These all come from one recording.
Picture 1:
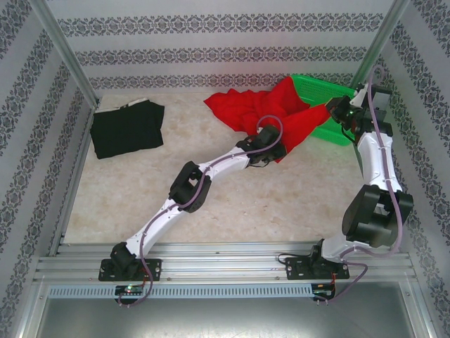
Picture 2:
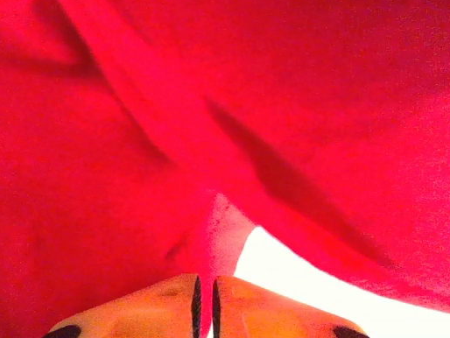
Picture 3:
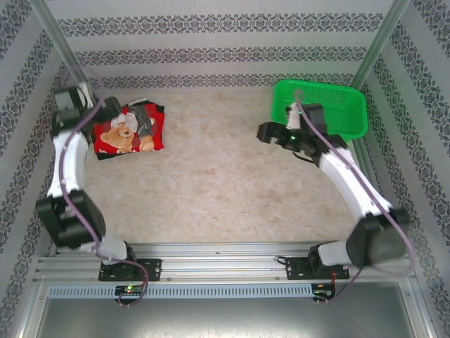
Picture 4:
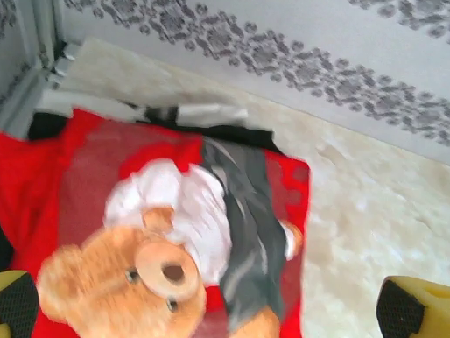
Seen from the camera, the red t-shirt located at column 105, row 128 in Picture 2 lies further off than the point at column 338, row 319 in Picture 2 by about 21 millimeters.
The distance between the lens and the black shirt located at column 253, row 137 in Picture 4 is 367 millimeters.
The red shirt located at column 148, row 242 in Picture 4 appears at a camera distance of 279 millimeters.
